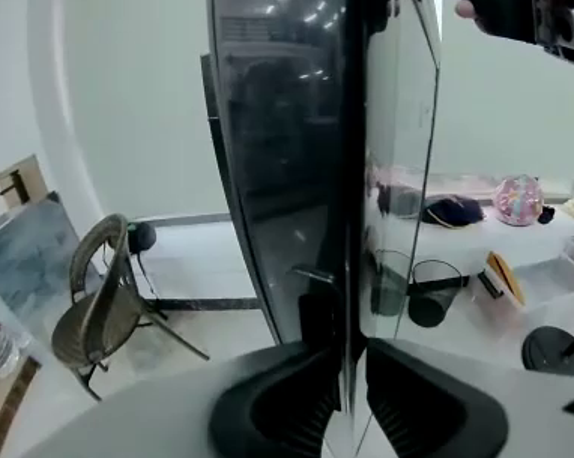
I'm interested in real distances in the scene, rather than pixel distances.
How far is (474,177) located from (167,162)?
1.521m

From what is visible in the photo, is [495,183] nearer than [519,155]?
No

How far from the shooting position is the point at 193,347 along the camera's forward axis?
3.060ft

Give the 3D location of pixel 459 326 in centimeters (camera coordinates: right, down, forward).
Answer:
(77.7, 47.2, 80.0)

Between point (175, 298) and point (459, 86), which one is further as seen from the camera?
point (175, 298)

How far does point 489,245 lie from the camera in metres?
0.802

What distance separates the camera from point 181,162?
3.379ft

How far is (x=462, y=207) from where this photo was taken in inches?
33.16

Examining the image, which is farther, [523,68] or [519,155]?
[519,155]

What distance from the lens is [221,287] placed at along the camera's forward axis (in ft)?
3.672

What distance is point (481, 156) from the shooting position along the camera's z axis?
811 mm

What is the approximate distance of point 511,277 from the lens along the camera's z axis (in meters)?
0.666

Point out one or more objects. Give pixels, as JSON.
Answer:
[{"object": "glass fridge door", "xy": [284, 108]}]

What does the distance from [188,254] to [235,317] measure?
1.283ft

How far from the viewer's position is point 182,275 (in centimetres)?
110.4

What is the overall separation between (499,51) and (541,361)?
4.598 ft

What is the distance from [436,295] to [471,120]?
0.836 m

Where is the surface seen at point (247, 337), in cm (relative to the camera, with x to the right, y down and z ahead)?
(-20.6, 51.0, 104.8)
